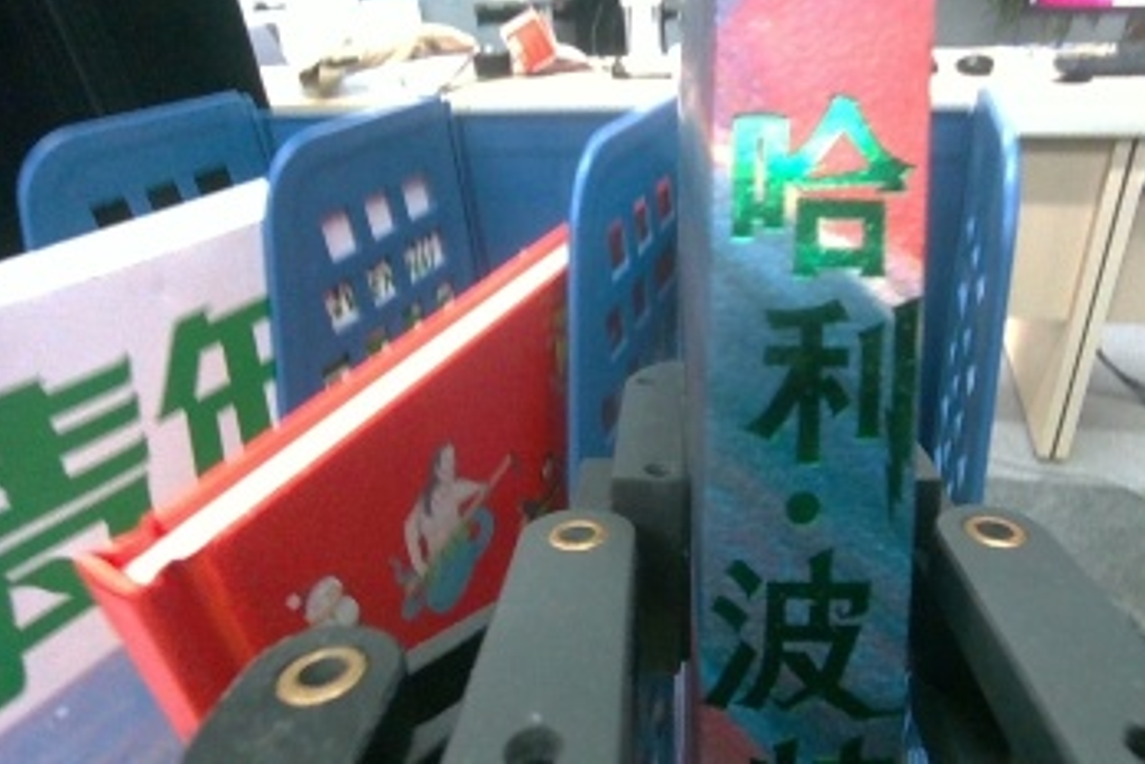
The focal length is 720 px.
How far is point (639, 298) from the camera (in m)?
0.190
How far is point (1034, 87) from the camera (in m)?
1.252
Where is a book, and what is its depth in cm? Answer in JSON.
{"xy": [350, 525], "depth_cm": 10.8}
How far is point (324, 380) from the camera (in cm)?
19.2
